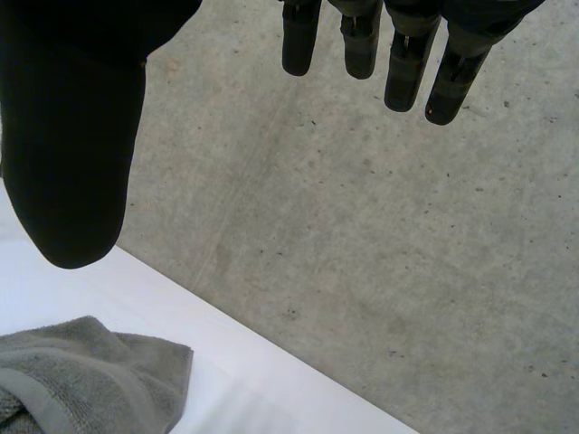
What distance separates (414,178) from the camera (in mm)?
647

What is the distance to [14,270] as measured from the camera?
54.1 cm

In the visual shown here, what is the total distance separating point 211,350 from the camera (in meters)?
0.597

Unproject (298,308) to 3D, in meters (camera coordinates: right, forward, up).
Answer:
(0.025, 0.704, -0.187)

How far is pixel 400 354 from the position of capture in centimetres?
66.4

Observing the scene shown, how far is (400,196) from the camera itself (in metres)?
0.654

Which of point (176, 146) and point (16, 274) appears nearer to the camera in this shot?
point (16, 274)

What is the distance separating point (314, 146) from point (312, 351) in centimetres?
40.0

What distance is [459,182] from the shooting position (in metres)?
0.630

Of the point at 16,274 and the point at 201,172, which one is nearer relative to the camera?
the point at 16,274

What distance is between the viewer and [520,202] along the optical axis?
608 mm

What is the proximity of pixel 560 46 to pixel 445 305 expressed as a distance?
0.477 m

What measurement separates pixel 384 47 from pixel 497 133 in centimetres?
25.1

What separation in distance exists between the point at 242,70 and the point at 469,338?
0.664 m

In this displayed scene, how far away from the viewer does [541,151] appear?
0.598 meters

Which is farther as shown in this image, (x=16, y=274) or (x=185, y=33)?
(x=185, y=33)

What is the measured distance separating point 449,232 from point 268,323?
387 mm

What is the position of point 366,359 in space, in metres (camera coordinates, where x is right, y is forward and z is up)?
(0.154, 0.678, -0.278)

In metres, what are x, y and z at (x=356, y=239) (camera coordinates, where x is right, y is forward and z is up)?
(0.133, 0.675, -0.047)

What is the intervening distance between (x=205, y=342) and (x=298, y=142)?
1.321 feet

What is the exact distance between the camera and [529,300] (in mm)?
611
